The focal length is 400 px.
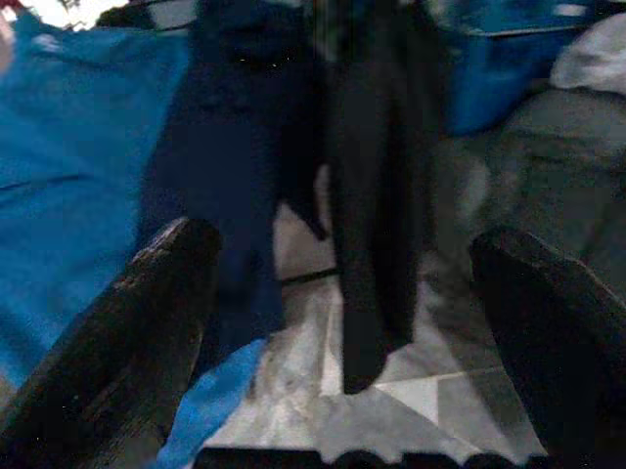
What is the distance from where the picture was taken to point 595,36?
55.8 cm

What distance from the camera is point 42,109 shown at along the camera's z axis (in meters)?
0.359

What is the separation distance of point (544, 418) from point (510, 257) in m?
0.031

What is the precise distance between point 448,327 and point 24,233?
83.7 cm

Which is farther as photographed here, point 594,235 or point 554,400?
point 594,235

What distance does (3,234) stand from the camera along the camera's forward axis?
0.349 m

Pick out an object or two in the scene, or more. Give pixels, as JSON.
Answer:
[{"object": "black garment", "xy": [366, 196]}]

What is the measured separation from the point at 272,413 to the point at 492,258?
85.2 cm

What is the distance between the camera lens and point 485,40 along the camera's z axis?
2.054 feet

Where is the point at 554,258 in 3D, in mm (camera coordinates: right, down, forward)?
(47, 6, 78)

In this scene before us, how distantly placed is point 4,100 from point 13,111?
0.034 feet

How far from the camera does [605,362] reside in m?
0.060

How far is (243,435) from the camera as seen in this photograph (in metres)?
0.809

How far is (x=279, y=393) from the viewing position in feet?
2.867

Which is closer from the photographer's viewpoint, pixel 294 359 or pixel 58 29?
pixel 58 29

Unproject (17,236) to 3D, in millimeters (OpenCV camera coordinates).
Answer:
(-268, 7, 356)

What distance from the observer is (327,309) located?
1.025m
